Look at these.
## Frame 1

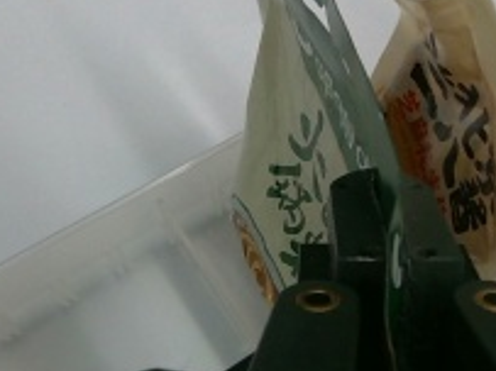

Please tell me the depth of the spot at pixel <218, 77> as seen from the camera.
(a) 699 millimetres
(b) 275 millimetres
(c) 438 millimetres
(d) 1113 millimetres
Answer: (b) 275 millimetres
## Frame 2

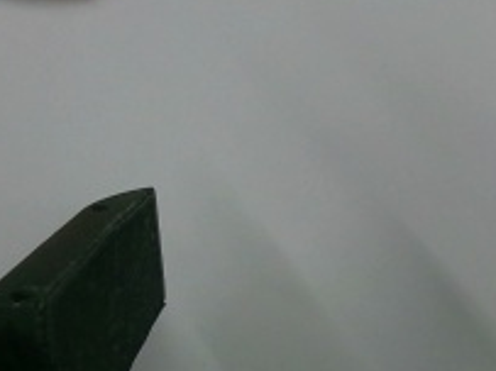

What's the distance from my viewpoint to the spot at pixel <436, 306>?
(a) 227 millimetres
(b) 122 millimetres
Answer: (b) 122 millimetres
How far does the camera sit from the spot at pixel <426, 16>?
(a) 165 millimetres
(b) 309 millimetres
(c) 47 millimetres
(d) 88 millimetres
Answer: (a) 165 millimetres
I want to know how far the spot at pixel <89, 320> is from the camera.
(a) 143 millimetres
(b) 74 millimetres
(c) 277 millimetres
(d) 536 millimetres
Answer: (b) 74 millimetres
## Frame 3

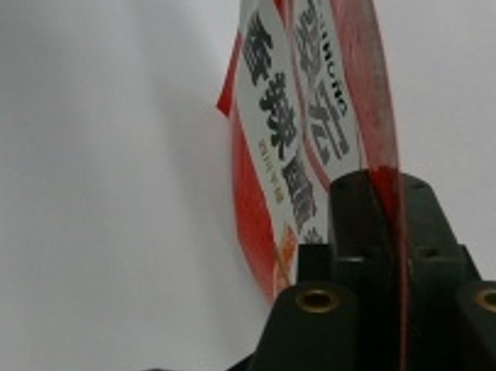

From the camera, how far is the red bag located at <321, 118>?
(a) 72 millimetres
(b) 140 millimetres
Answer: (b) 140 millimetres
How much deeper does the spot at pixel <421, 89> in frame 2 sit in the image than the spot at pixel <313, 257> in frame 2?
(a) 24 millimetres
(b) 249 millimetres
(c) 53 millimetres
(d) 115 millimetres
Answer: (a) 24 millimetres
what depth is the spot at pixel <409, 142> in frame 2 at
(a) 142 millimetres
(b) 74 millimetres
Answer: (a) 142 millimetres
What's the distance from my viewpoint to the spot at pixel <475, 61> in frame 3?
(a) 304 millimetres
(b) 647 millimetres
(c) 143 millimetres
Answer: (a) 304 millimetres
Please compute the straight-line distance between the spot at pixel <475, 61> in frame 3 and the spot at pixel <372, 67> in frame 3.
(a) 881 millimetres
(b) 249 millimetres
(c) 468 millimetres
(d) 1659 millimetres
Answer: (b) 249 millimetres
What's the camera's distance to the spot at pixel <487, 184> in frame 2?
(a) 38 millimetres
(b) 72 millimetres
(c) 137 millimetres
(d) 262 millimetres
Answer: (c) 137 millimetres
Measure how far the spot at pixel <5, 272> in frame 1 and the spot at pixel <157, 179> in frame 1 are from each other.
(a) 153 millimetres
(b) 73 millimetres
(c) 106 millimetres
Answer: (b) 73 millimetres
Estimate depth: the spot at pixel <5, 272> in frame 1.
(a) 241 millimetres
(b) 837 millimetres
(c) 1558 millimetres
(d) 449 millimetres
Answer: (a) 241 millimetres
